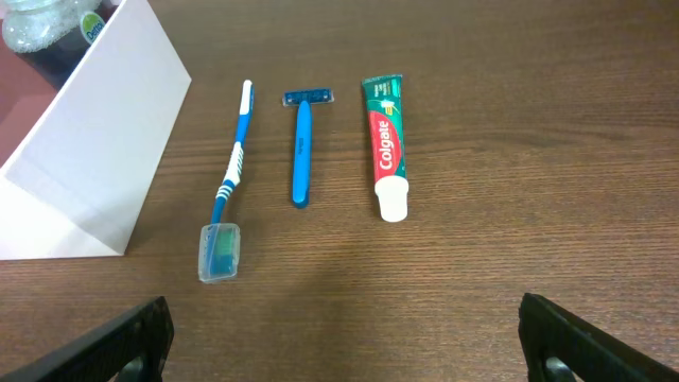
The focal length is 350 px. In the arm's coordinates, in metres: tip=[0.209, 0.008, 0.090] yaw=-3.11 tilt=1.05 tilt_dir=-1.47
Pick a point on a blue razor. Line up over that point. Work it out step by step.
Blue razor: pixel (300, 99)
Where the gripper would land: (360, 371)
Offset right in the picture ≈ -0.043 m
Offset up in the picture ≈ 0.211 m
Picture right, in the arm's axes = (cos(yaw), sin(yaw)) = (cos(-3.11), sin(-3.11)) = (-1.000, -0.032)
Picture up, in the arm's axes = (-sin(yaw), cos(yaw)) = (0.032, -1.000)
Move = offset right × picture right + offset up × picture up = -0.043 × (-1.000, -0.032) + 0.211 × (0.032, -1.000) = (0.050, -0.210) m
Target = tip + move = (0.209, 0.008) + (0.050, -0.210) = (0.259, -0.202) m
Distance to move = √(0.050² + (-0.210)²) = 0.216 m
Lined up to begin with (within 0.02 m)? 0.216 ≥ 0.02, so no
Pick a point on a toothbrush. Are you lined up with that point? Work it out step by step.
Toothbrush: pixel (231, 178)
Where the gripper would land: (360, 371)
Offset right in the picture ≈ -0.087 m
Offset up in the picture ≈ 0.124 m
Picture right, in the arm's axes = (cos(yaw), sin(yaw)) = (cos(-3.11), sin(-3.11)) = (-1.000, -0.032)
Picture up, in the arm's axes = (-sin(yaw), cos(yaw)) = (0.032, -1.000)
Move = offset right × picture right + offset up × picture up = -0.087 × (-1.000, -0.032) + 0.124 × (0.032, -1.000) = (0.091, -0.121) m
Target = tip + move = (0.209, 0.008) + (0.091, -0.121) = (0.300, -0.113) m
Distance to move = √(0.091² + (-0.121)²) = 0.151 m
Lined up (within 0.02 m)? 0.151 ≥ 0.02, so no
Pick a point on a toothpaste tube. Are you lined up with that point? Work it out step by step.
Toothpaste tube: pixel (380, 88)
Where the gripper would land: (360, 371)
Offset right in the picture ≈ 0.024 m
Offset up in the picture ≈ 0.205 m
Picture right, in the arm's axes = (cos(yaw), sin(yaw)) = (cos(-3.11), sin(-3.11)) = (-1.000, -0.032)
Picture up, in the arm's axes = (-sin(yaw), cos(yaw)) = (0.032, -1.000)
Move = offset right × picture right + offset up × picture up = 0.024 × (-1.000, -0.032) + 0.205 × (0.032, -1.000) = (-0.017, -0.206) m
Target = tip + move = (0.209, 0.008) + (-0.017, -0.206) = (0.192, -0.198) m
Distance to move = √((-0.017)² + (-0.206)²) = 0.207 m
Lined up (within 0.02 m)? 0.207 ≥ 0.02, so no
